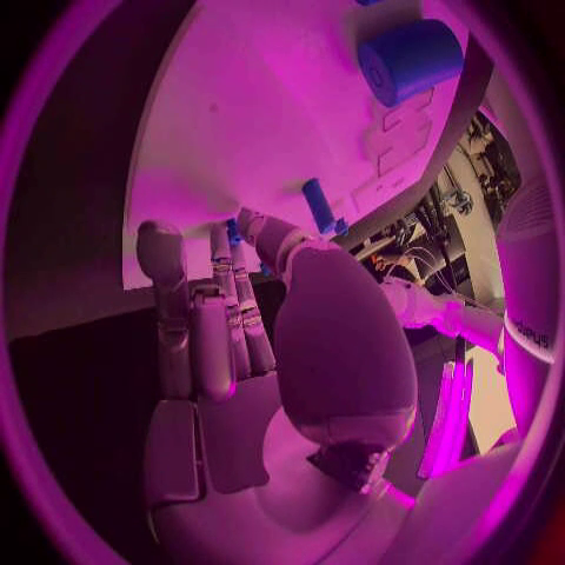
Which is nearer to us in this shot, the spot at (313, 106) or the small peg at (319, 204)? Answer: The spot at (313, 106).
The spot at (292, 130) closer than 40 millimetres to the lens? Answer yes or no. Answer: No.
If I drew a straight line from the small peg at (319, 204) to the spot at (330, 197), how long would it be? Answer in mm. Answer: 78 millimetres.
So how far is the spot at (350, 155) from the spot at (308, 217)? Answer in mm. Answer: 93 millimetres.
